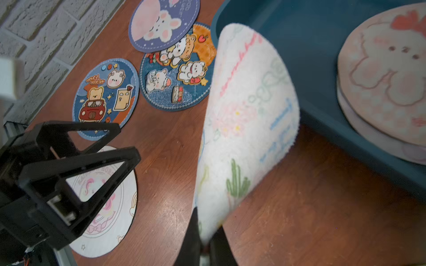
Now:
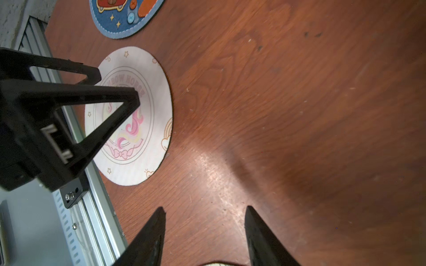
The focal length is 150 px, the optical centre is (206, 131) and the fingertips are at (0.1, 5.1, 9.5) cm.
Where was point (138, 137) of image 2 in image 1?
[111, 211]
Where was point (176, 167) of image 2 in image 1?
[141, 227]
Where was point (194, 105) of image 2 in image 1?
[151, 180]
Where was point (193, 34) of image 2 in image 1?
[147, 138]
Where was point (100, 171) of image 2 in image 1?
[73, 250]
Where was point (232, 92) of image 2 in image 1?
[172, 170]
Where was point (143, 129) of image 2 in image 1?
[115, 203]
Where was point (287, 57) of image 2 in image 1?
[195, 150]
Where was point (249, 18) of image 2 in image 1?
[176, 131]
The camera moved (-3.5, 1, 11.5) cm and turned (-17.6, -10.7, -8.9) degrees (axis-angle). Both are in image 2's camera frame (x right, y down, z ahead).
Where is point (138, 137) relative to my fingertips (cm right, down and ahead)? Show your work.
Same point in image 1: (111, 211)
Lens distortion: small
Without the rotation = (111, 211) rotated by (17.6, 10.7, 8.9) degrees = (147, 144)
Disparity in x = 147 - 138 = 9 px, too small to triangulate
Depth ≈ 19.0 cm
Right of the camera = (x - centre x) × depth / focal length = (138 - 206) × 19.0 / 150 = -8.6 cm
Down from the camera = (y - centre y) × depth / focal length = (137 - 131) × 19.0 / 150 = 0.8 cm
Offset = (right, down, depth) - fingertips = (-8.6, 0.8, 19.0) - (0.1, 5.1, 9.5) = (-8.7, -4.3, 9.5) cm
If I closed now, would that point be between the fingertips? no
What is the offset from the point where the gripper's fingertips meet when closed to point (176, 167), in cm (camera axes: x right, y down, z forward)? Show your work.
Same point in image 1: (141, 227)
Lens distortion: small
Without the rotation = (141, 227) rotated by (17.6, 10.7, 8.9) degrees = (169, 161)
Disparity in x = 169 - 176 = -7 px, too small to triangulate
Depth ≈ 16.7 cm
Right of the camera ≈ -3.4 cm
Down from the camera ≈ 3.8 cm
Offset = (right, down, depth) - fingertips = (-3.4, 3.8, 16.7) - (0.1, 5.1, 9.5) = (-3.5, -1.3, 7.2) cm
If I closed now, would that point be between the fingertips? no
